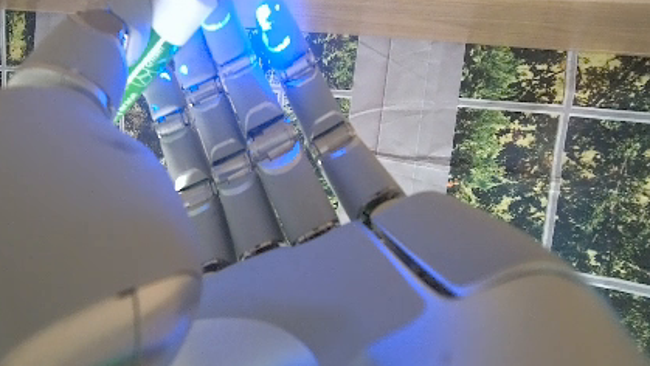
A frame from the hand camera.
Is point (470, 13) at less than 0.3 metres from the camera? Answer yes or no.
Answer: No.
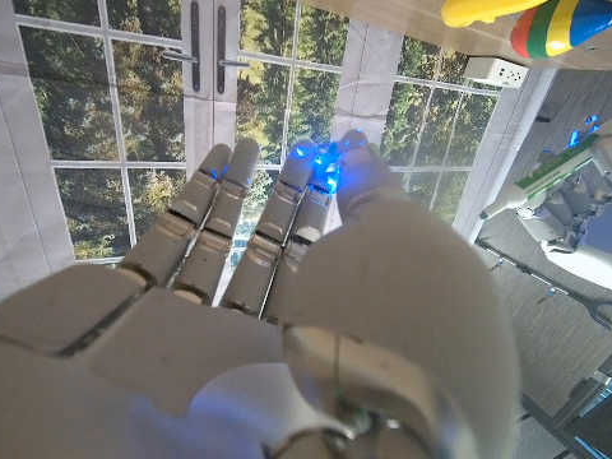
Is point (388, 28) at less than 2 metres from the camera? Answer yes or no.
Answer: Yes.
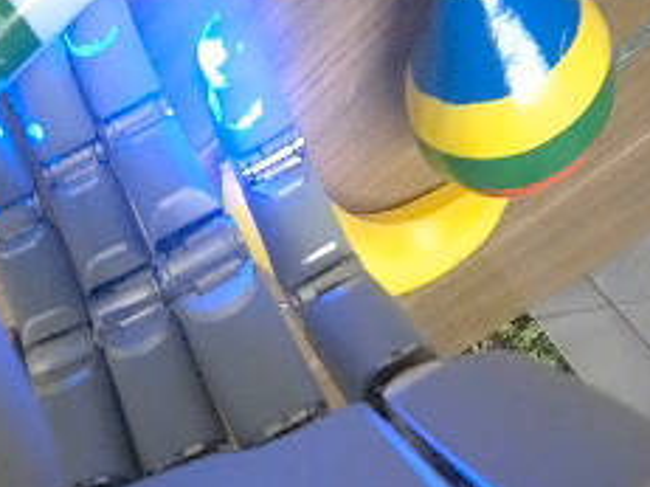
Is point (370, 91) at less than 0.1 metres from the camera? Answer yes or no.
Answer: No.
